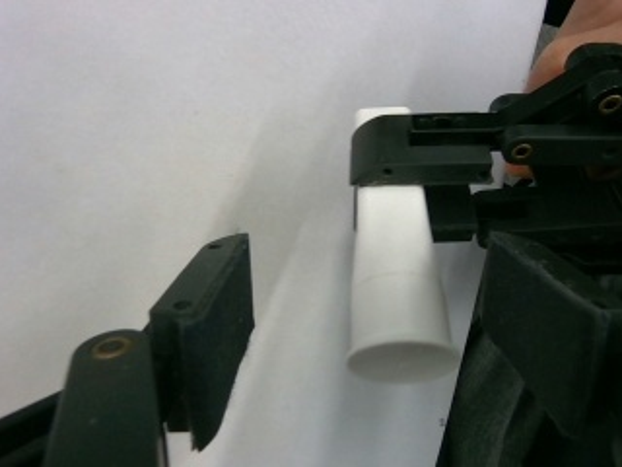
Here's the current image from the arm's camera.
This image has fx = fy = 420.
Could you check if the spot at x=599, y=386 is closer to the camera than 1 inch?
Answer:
no
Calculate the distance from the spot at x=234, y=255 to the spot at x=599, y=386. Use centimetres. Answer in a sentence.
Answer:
The distance of the spot at x=234, y=255 from the spot at x=599, y=386 is about 7.2 centimetres.
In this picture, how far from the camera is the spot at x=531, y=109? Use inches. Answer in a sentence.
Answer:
In camera coordinates, the spot at x=531, y=109 has a depth of 3.8 inches.
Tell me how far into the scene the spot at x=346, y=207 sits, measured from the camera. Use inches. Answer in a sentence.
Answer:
From the viewpoint of this photo, the spot at x=346, y=207 is 7.7 inches away.
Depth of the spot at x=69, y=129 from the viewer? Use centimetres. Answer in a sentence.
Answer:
The camera sees the spot at x=69, y=129 at a depth of 17.7 centimetres.
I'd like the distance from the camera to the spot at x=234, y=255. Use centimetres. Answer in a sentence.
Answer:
The range from the camera to the spot at x=234, y=255 is 9.3 centimetres.
